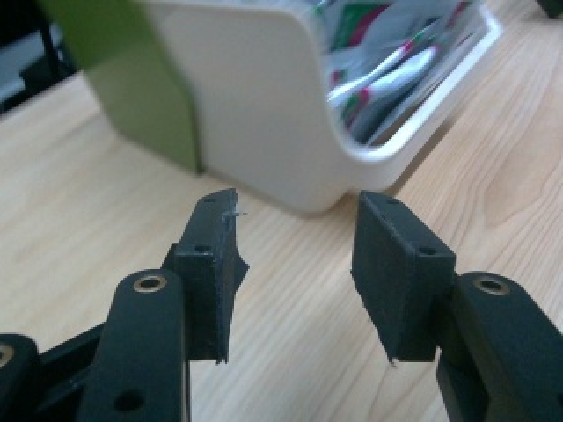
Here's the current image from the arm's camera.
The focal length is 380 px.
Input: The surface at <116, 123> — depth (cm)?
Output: about 30.2 cm
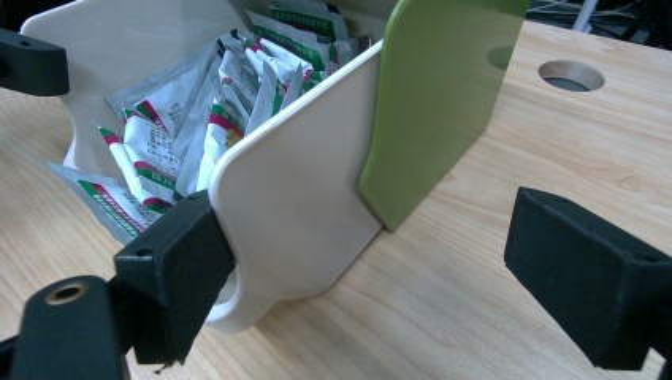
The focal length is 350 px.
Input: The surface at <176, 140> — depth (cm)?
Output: about 18.1 cm
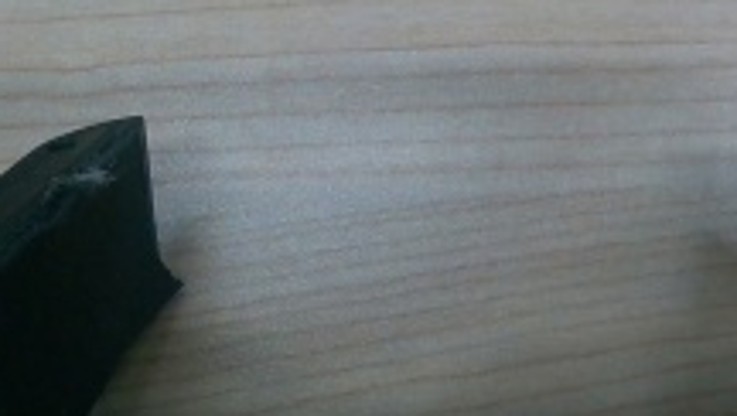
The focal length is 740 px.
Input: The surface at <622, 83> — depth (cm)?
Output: about 11.2 cm
